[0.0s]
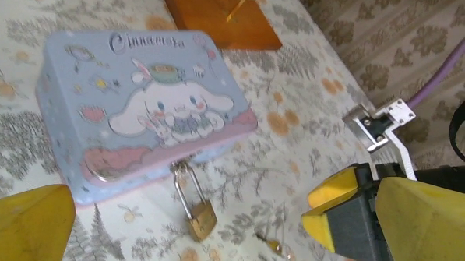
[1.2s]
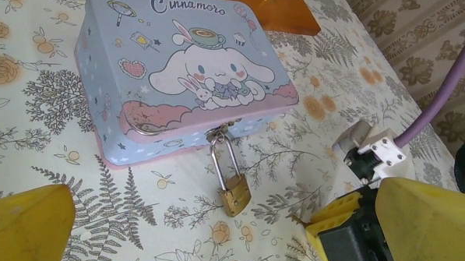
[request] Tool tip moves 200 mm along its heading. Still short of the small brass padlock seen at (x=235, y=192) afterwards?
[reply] No
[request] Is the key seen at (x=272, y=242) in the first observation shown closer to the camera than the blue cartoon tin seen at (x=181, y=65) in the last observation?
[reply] No
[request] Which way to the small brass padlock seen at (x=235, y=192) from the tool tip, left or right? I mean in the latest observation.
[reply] Right
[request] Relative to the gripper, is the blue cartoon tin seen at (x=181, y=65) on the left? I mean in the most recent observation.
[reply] Yes
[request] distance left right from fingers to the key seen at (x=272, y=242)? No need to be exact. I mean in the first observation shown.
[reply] 56 mm to the right
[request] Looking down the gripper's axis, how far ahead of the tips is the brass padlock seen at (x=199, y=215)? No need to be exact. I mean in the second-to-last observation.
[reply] About 125 mm
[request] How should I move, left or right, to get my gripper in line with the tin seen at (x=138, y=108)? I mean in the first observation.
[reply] Left
